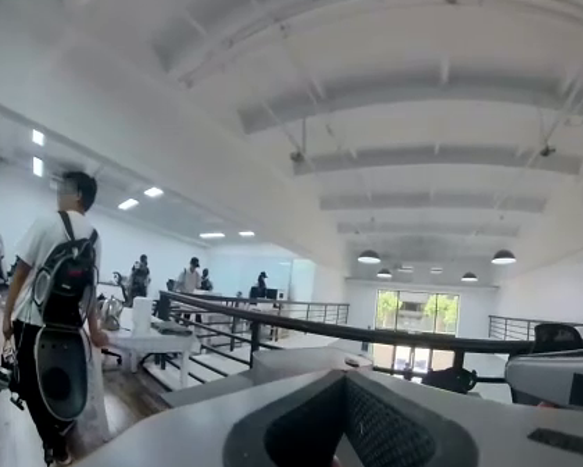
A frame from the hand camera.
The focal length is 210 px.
Depth of the point at 464,205 minus depth of the point at 207,191? A rough figure will do.
0.8 meters, approximately.
Depth of the point at 344,163 minus depth of the point at 200,104? A rough figure will do.
1.1 meters, approximately.
Depth of the point at 485,310 minus depth of the point at 222,149? A rough figure will do.
1.6 meters, approximately.
